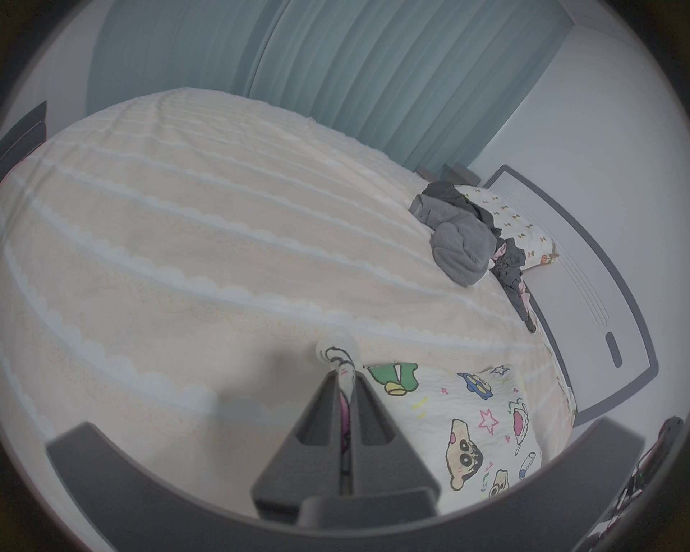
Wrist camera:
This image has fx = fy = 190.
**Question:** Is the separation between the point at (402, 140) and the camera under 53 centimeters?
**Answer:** No

